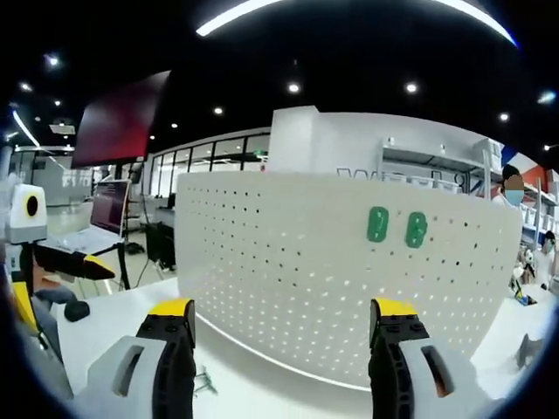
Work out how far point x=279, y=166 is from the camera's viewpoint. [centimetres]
Its depth is about 271.4 cm.

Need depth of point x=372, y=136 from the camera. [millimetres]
Around 2292 mm.

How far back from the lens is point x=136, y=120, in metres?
Depth: 0.427 m.

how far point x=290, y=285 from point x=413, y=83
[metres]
It's about 2.688 m.

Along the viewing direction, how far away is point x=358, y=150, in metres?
Depth: 2.403 m.

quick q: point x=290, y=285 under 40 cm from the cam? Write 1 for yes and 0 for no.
1

